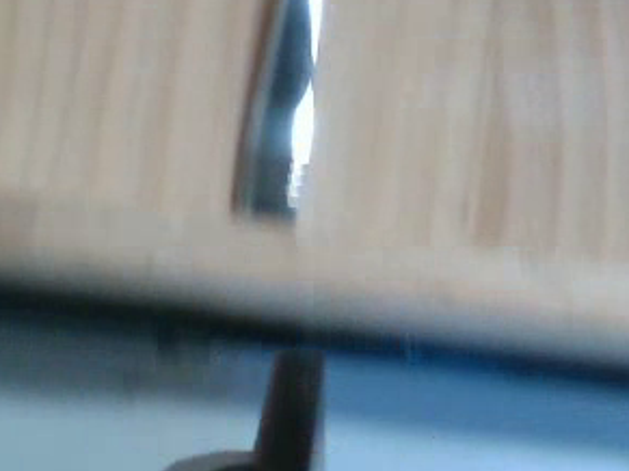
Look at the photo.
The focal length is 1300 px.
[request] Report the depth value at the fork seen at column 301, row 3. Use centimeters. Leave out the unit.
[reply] 40.2
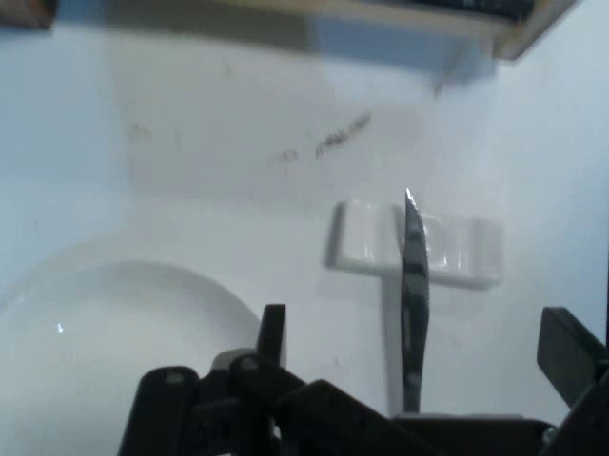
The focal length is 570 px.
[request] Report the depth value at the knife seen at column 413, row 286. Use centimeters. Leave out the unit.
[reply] 33.4
